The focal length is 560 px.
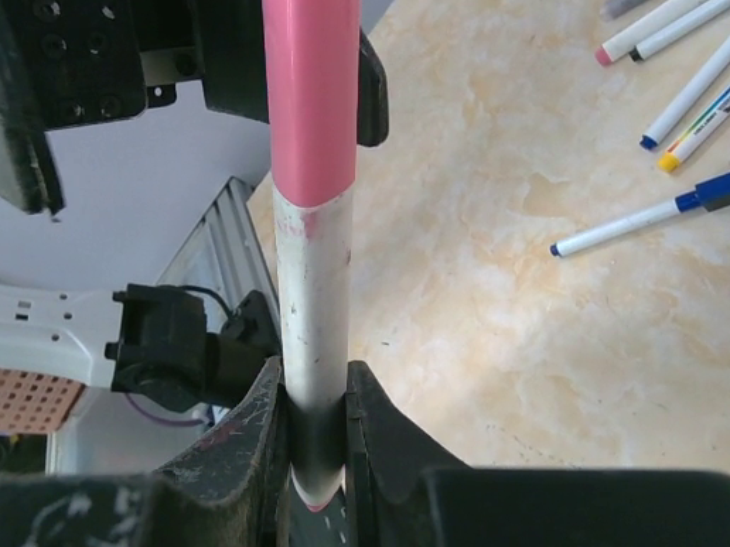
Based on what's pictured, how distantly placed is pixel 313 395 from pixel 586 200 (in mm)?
283

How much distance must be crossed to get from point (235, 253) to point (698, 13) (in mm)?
484

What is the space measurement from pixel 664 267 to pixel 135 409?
2.122ft

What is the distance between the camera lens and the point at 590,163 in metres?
0.349

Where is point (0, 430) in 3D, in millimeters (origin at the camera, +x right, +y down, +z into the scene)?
(-575, 248, 833)

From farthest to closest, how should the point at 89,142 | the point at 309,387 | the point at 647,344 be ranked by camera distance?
1. the point at 89,142
2. the point at 647,344
3. the point at 309,387

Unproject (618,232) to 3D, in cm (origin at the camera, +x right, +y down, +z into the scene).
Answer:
(14.2, -2.3, 31.6)

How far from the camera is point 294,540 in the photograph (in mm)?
418

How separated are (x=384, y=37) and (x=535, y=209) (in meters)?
0.298

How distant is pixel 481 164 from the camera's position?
0.414m

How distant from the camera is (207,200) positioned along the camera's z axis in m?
0.735

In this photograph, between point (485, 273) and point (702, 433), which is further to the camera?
point (485, 273)

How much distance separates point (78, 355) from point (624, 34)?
0.422m

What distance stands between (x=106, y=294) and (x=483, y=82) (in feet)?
1.101

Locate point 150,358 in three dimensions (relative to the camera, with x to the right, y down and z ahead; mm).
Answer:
(-161, 64, 408)

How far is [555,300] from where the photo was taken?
0.335 meters

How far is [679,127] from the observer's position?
1.032 ft

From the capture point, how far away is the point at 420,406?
14.98 inches

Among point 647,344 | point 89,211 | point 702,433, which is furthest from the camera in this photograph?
point 89,211

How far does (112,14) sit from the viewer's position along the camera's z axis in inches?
5.28

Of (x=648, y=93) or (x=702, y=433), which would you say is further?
(x=648, y=93)

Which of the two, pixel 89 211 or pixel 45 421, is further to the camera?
pixel 45 421

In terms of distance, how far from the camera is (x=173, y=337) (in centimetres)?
42.6
